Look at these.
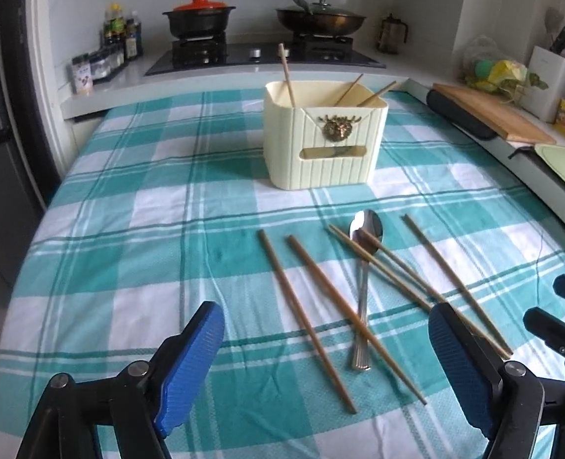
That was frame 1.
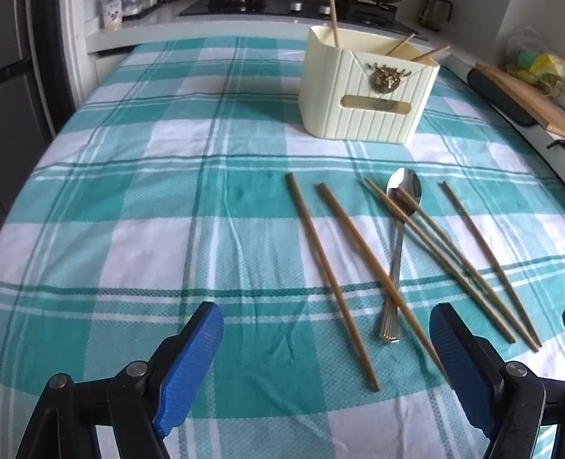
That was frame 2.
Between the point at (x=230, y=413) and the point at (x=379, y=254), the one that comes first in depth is the point at (x=230, y=413).
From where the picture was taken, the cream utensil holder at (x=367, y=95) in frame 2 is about 33.7cm away.
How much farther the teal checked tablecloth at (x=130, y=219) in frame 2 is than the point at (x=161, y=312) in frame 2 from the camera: 5.6cm.
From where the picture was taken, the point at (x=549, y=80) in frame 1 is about 61.6cm away.
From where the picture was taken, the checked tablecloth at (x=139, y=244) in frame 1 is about 35.2cm away.
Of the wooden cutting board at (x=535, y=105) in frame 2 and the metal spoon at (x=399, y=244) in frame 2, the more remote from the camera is the wooden cutting board.
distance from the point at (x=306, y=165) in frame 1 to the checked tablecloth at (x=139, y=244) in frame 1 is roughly 24.4cm
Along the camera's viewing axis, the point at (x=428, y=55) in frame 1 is 95.4cm out.
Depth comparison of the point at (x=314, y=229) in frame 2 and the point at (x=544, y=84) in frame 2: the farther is the point at (x=544, y=84) in frame 2.
